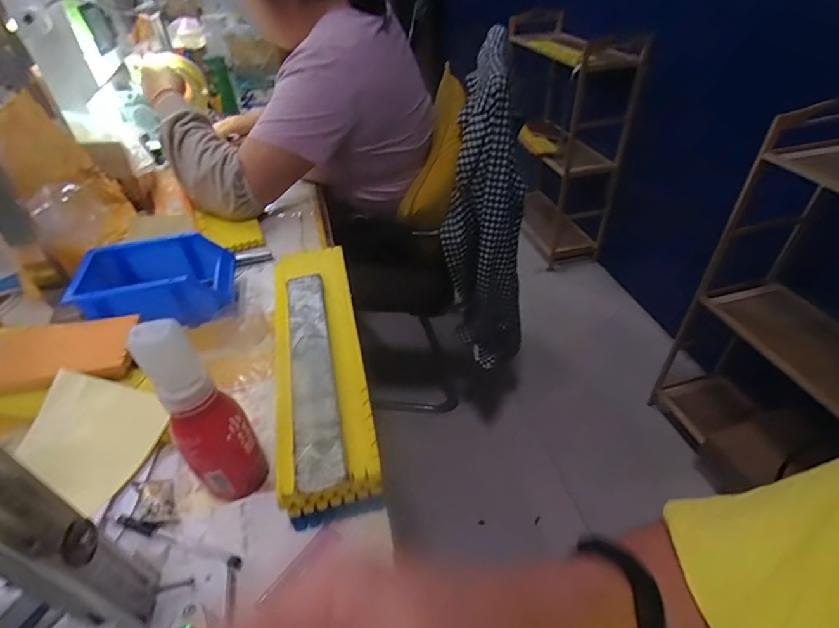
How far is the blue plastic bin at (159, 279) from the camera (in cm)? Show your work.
Edge pixels: (70, 281), (235, 293)
True size ≈ 22.1 cm
Apparent size = √((235 − 70)² + (293 − 281)²) = 165 px
Focal length ≈ 460 px
Depth = focal length × true size / apparent size = 460 × 22.1 / 165 = 61.6 cm
